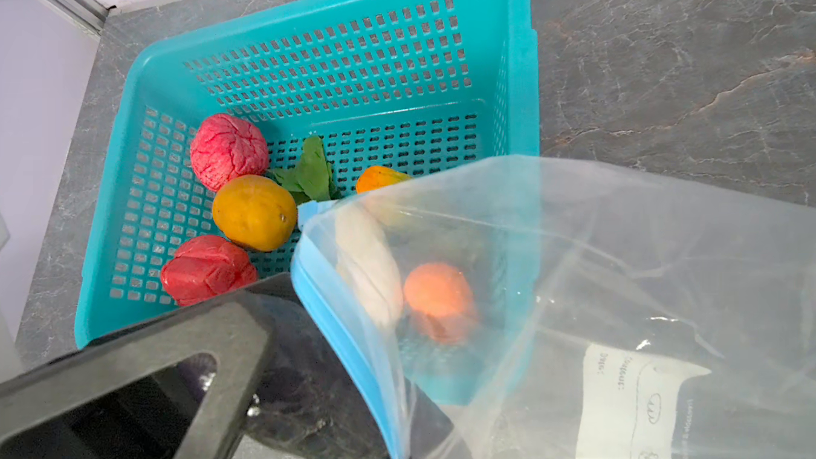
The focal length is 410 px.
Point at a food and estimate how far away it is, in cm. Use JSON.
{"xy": [255, 210], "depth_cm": 35.0}
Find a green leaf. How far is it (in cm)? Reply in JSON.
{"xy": [312, 170], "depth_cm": 39.4}
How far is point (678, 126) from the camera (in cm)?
29.7
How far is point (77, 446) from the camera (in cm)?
10.5
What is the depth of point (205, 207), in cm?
42.2
